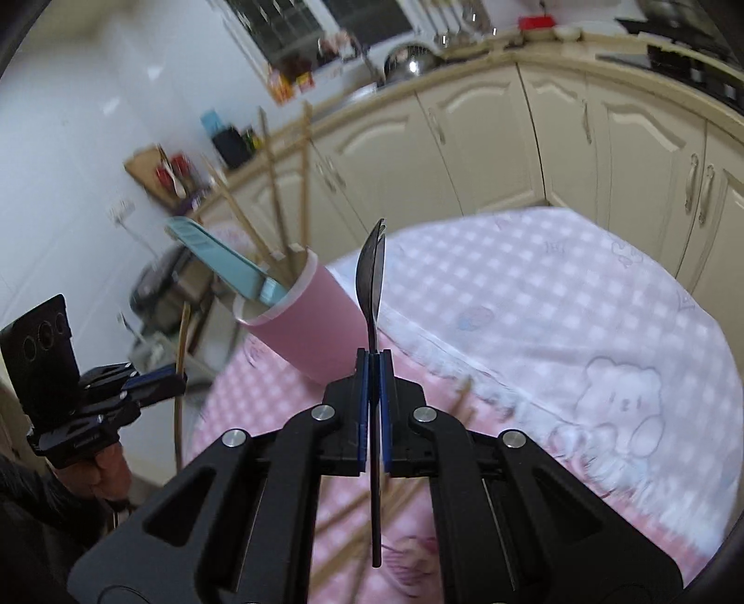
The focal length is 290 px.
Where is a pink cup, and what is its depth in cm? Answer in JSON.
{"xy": [316, 328], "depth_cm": 20.5}
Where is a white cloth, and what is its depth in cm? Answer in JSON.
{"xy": [569, 330], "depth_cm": 18.4}
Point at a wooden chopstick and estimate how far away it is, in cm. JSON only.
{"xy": [262, 114], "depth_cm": 129.4}
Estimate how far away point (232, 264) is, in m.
0.224
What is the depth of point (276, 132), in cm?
141.8
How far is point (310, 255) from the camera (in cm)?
21.0
